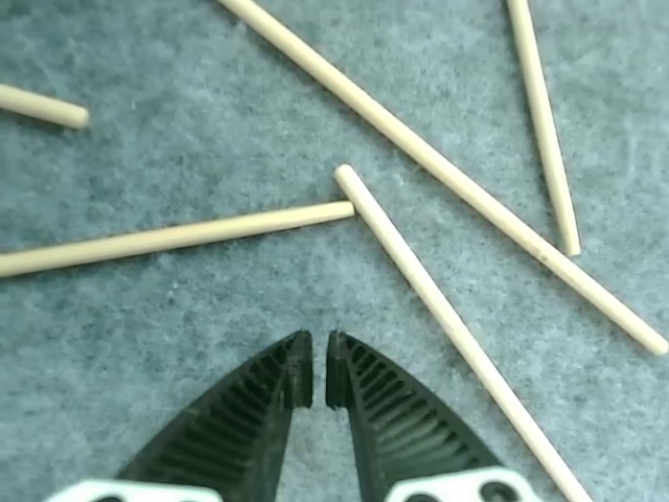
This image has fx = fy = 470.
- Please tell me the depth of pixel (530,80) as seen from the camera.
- about 143 mm
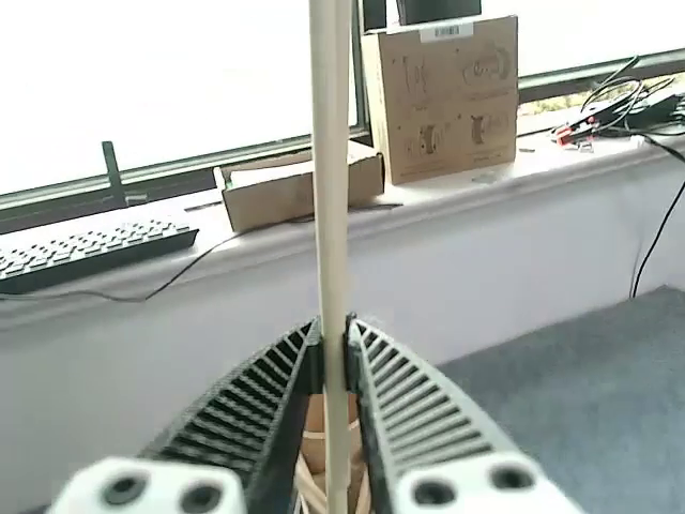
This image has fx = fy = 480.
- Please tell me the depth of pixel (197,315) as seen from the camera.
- about 542 mm
